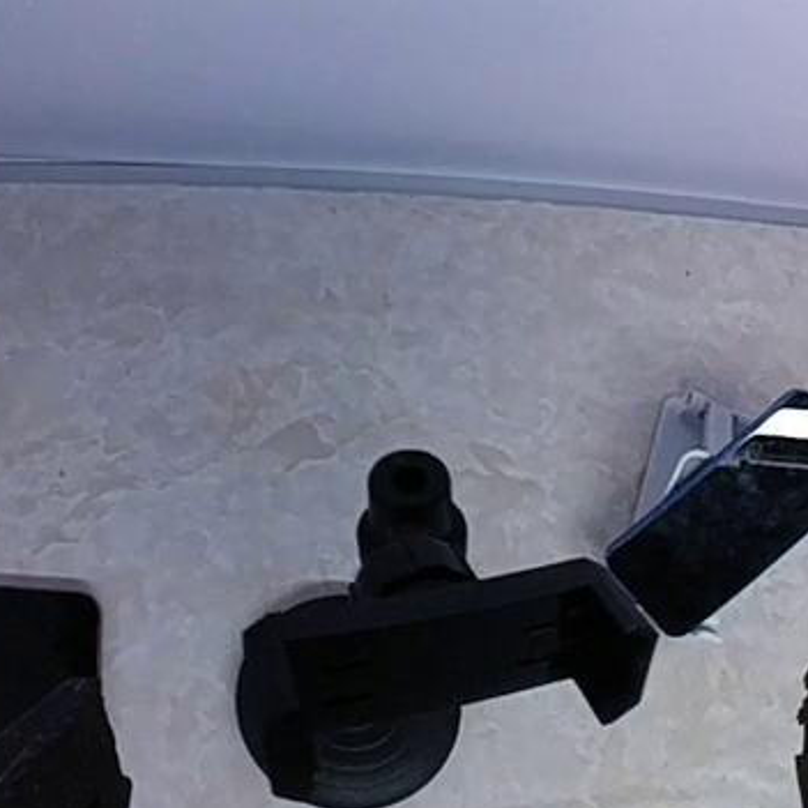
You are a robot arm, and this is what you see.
Input: Still short of the phone located at (756, 498) after the jaws advance 60 centimeters straight ahead?
Output: Nope
Input: Which way is the phone located at (756, 498), left or right of the gripper jaws?
Output: right
